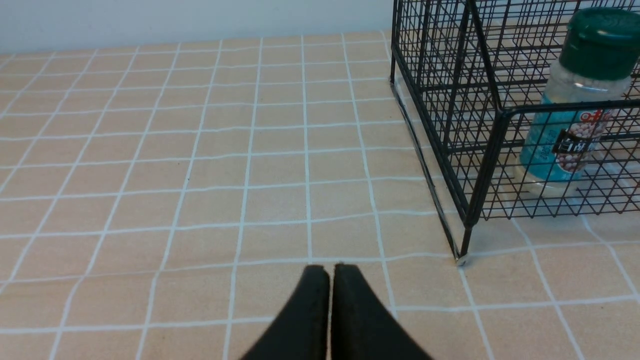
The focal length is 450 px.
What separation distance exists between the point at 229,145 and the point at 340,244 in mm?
146

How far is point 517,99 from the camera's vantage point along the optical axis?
1.406 ft

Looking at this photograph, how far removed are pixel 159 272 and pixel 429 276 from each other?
0.17 m

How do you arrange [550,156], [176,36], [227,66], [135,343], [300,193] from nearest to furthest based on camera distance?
1. [135,343]
2. [550,156]
3. [300,193]
4. [227,66]
5. [176,36]

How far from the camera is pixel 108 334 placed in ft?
0.84

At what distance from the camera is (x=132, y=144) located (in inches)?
15.41

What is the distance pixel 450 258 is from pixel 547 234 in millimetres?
71

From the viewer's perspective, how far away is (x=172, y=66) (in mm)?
497

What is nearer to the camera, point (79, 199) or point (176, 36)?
point (79, 199)

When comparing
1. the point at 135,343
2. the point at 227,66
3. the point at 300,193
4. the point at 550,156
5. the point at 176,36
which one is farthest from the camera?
the point at 176,36

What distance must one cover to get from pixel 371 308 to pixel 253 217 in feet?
0.78

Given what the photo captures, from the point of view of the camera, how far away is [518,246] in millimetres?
297

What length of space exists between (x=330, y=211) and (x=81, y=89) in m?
0.31

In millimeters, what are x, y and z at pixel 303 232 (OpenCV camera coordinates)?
(-13, 32, 311)

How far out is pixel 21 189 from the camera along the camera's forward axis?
0.35 meters

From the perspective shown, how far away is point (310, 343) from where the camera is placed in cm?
7.8

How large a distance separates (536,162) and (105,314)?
0.29m

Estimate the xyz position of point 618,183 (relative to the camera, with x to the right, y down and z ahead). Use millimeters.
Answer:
(220, -1, 337)

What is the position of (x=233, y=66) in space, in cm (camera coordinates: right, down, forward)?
(-9.7, -13.0, 49.3)

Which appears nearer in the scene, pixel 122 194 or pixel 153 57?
pixel 122 194

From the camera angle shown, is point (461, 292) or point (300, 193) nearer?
point (461, 292)

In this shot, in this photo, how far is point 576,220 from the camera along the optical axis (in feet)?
1.02

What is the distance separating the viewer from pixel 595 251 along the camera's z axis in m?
0.29
